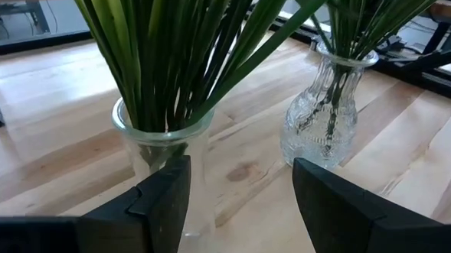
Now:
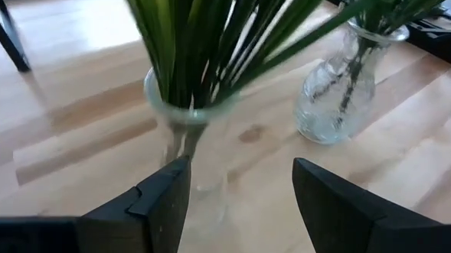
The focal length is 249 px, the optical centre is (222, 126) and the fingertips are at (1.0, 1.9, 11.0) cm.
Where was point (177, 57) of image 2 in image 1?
[142, 75]
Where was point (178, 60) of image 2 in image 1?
[145, 80]
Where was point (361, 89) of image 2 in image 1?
[344, 115]
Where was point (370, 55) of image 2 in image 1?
[347, 81]
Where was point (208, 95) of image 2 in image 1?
[183, 120]
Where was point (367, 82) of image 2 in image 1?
[349, 107]
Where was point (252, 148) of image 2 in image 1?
[240, 187]
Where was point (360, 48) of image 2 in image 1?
[336, 75]
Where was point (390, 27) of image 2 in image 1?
[360, 53]
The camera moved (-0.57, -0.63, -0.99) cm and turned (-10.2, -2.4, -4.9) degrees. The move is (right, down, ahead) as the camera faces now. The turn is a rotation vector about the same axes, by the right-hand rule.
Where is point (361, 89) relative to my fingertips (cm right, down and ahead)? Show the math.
Same point in image 1: (344, 115)
Lens distortion: small
Without the rotation = (344, 115) rotated by (10.2, 2.4, 4.9) degrees = (362, 81)
Shift in y = 81 − 89 = -8 px, too small to triangulate
Depth by eye ≈ 23.8 cm
Right of the camera = (x − centre x) × depth ÷ focal length = (361 − 222) × 23.8 ÷ 249 = 13.3 cm
Down from the camera = (y − centre y) × depth ÷ focal length = (89 − 126) × 23.8 ÷ 249 = -3.5 cm
From the fingertips = (right, down, depth) − fingertips = (13.3, -3.5, 23.8) − (1.0, 1.9, 11.0) = (12.3, -5.4, 12.8) cm
Would closing now pinch that exact spot? no
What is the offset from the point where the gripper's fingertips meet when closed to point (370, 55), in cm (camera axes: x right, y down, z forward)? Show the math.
Same point in image 1: (347, 81)
Lens distortion: small
Without the rotation = (347, 81) rotated by (10.2, 2.4, 4.9) degrees = (372, 44)
Shift in y = 44 − 55 = -11 px
Pixels from centre = 44 − 126 = -82 px
Depth = (focal length × move down − pixels from centre × move ahead) ÷ shift = (249 × (-0.63) − (-82) × (-0.99)) ÷ (-11) = (-156.87 − 81.18) ÷ (-11) = -238.05 ÷ (-11) = 21.6 cm
Right of the camera ≈ 13.0 cm
Down from the camera ≈ -6.3 cm
From the fingertips = (right, down, depth) − fingertips = (13.0, -6.3, 21.6) − (1.0, 1.9, 11.0) = (12.0, -8.2, 10.6) cm
Would closing now pinch that exact spot? no
